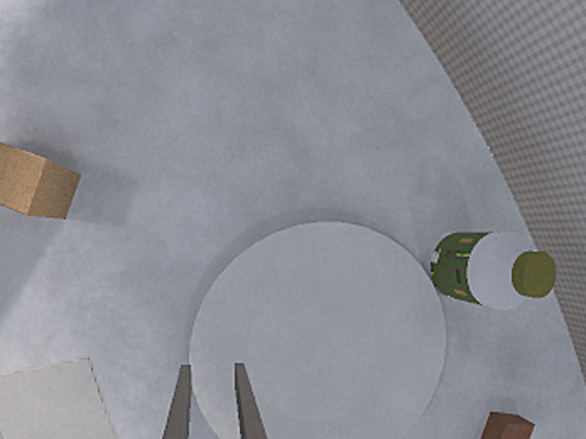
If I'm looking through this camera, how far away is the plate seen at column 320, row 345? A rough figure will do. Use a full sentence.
From the viewpoint of this photo, the plate seen at column 320, row 345 is 38 cm away.

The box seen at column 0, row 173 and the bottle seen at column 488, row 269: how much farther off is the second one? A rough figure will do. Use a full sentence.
Depth-wise, the bottle seen at column 488, row 269 exceeds the box seen at column 0, row 173 by 5 cm.

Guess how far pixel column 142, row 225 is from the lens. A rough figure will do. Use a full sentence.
The camera's distance to pixel column 142, row 225 comes out to 36 cm.

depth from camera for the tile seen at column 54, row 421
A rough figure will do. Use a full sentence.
The tile seen at column 54, row 421 lies at roughly 34 cm from the camera.

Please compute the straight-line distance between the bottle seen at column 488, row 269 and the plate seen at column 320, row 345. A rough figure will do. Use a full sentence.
From the bottle seen at column 488, row 269 to the plate seen at column 320, row 345 it is 15 cm.

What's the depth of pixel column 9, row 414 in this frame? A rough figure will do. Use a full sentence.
The range from the camera to pixel column 9, row 414 is 33 cm.

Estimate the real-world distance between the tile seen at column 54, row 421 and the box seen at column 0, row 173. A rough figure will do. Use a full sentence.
The tile seen at column 54, row 421 and the box seen at column 0, row 173 sit about 22 cm from each other.

